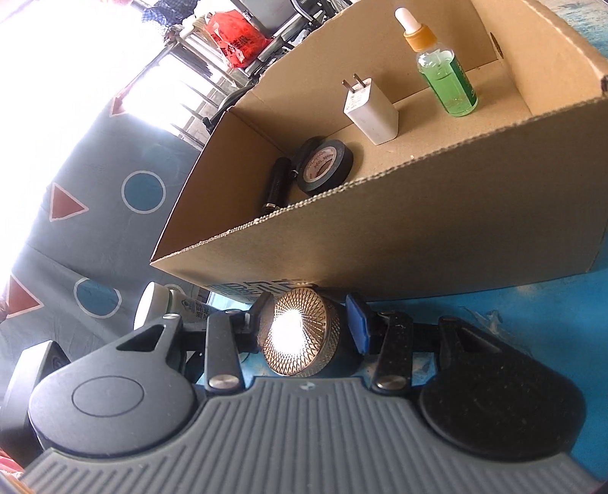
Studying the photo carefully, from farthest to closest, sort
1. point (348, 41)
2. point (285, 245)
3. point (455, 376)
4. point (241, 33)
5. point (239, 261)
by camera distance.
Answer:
1. point (241, 33)
2. point (348, 41)
3. point (239, 261)
4. point (285, 245)
5. point (455, 376)

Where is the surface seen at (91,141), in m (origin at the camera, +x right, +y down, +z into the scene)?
(-1.048, -0.437, 1.023)

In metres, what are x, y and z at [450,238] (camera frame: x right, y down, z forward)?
(0.049, 0.002, 0.089)

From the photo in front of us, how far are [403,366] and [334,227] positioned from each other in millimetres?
52

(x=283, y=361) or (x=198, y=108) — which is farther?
(x=198, y=108)

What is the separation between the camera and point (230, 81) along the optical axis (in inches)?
67.26

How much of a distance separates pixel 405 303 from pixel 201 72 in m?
1.94

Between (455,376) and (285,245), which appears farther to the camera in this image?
(285,245)

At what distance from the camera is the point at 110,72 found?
1278 mm

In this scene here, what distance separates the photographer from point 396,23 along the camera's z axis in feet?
0.63

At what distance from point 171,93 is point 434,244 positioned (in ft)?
5.91

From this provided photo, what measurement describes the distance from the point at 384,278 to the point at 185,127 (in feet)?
5.47

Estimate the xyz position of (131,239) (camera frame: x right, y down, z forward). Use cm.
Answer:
(-80.8, 3.2, 111.4)

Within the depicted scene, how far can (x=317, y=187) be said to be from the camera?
275 mm

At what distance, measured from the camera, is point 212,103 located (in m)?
1.60

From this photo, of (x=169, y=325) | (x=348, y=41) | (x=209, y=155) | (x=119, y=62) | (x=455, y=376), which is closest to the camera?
(x=455, y=376)

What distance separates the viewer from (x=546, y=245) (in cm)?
7.9

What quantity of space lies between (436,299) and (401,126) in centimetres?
16.8

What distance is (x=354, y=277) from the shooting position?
5.65 inches

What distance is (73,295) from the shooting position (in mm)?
861

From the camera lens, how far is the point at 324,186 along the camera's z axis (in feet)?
0.90

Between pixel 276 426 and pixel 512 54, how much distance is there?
0.22 meters

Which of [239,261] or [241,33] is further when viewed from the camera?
[241,33]
